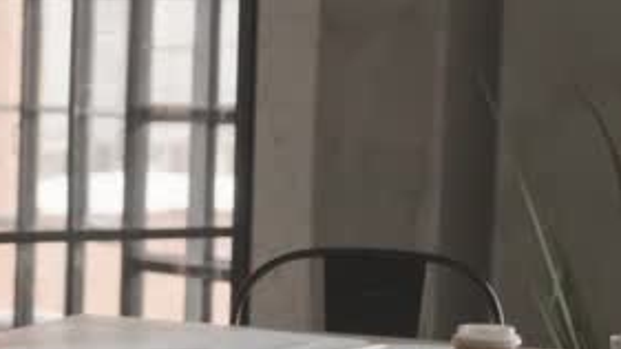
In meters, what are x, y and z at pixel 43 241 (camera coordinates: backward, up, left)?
(-4.10, -0.17, 0.66)

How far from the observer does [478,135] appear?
4501 millimetres

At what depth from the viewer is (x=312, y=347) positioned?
2432mm

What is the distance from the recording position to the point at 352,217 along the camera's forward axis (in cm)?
435

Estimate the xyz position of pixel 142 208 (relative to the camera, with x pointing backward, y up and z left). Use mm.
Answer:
(-4285, -88, 432)

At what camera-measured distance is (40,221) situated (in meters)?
4.10

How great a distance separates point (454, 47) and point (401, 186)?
397 millimetres

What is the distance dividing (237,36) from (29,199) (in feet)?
2.43

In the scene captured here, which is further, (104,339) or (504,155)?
(504,155)

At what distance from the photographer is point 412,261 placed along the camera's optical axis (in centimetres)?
315

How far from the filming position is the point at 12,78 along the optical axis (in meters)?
4.02

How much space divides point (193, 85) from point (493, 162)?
0.86 meters

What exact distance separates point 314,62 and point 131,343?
76.5 inches

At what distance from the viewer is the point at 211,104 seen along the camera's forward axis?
14.4ft

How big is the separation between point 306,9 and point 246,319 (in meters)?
0.82

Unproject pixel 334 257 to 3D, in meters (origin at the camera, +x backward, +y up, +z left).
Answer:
(-3.17, -0.16, -0.05)

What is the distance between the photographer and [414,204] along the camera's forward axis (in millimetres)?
4368

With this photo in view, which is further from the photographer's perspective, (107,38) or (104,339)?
(107,38)

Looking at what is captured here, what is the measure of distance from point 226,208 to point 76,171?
1.58ft

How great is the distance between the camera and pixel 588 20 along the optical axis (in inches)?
165

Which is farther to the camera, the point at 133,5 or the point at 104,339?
the point at 133,5
